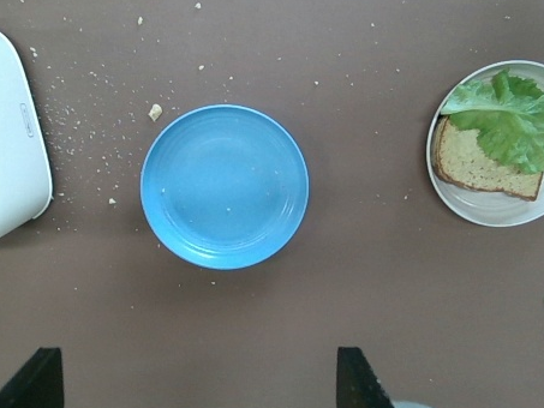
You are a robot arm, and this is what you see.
With the gripper opened to 40 centimeters, will the blue plate at <225, 181> fit between the fingers? Answer: yes
How far does the lettuce at <524, 123> lie from the point of view of this shot? Round it. Answer: 52 centimeters
Report the depth value at the blue plate at <225, 181>. Round it. Answer: 56 centimeters
